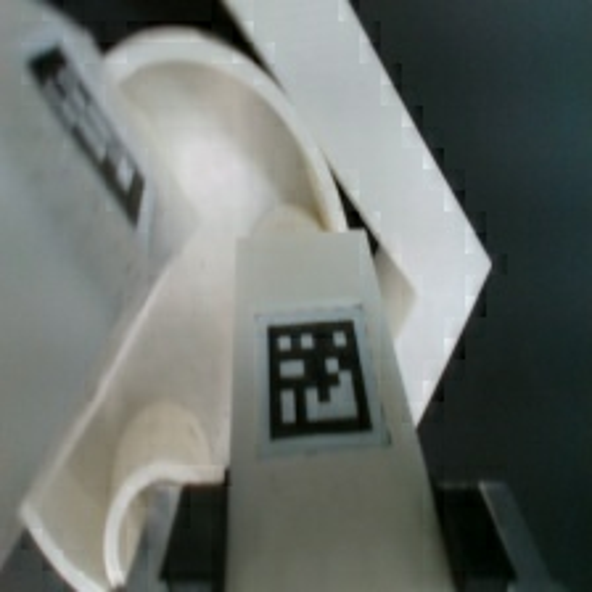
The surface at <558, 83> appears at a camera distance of 17 cm.
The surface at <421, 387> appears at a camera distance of 14 cm.
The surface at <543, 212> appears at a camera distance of 18 cm.
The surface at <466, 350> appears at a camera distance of 18 cm.
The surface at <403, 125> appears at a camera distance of 12 cm.
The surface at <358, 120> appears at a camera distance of 12 cm.
